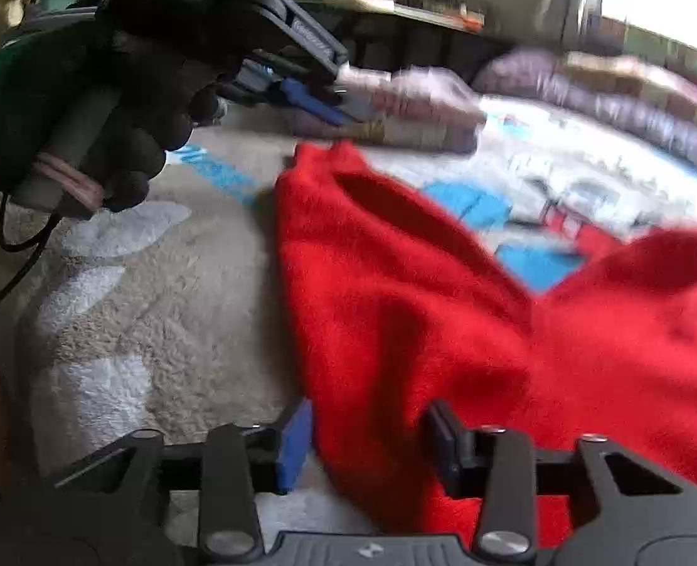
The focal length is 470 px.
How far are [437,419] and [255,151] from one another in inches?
13.04

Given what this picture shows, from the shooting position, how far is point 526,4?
5.146ft

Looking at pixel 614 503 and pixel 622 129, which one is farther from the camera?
pixel 622 129

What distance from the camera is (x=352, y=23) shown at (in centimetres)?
126.9

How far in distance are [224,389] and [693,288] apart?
0.311 m

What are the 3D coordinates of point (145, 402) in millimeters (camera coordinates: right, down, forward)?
(-73, 42, 152)

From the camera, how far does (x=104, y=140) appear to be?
0.630ft

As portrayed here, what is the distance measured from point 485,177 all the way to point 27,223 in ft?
1.279

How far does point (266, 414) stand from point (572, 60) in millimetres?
1547

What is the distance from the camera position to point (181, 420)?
0.487 feet

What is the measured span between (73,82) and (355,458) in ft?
0.639

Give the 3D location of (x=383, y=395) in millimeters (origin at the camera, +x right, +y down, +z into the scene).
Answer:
(11, 35, 143)

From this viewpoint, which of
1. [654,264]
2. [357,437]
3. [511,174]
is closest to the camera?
[357,437]

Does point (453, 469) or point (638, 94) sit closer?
point (453, 469)

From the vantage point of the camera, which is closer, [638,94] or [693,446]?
[693,446]

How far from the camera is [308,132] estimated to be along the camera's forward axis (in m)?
0.449

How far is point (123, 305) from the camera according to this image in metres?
0.192

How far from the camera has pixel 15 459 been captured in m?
0.121

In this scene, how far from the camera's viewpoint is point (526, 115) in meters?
0.922

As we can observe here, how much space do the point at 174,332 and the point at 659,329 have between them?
0.836 feet

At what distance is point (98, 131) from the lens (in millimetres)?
185

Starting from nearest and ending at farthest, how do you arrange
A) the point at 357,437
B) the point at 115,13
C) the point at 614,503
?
the point at 614,503
the point at 357,437
the point at 115,13

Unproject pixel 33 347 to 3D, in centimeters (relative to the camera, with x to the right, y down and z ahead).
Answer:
(-13.1, 2.6, 16.2)
